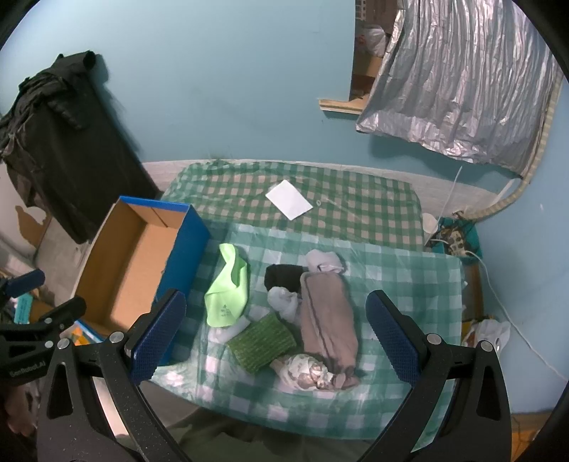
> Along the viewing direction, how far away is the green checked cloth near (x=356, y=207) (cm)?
87.6 cm.
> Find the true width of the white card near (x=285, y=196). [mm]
115 mm.
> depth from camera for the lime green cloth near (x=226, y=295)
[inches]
15.8 in.
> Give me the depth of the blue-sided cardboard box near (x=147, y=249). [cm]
47.0 cm.
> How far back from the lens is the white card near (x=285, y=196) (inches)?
36.0 in.
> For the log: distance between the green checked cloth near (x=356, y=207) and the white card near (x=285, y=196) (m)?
0.305 m.
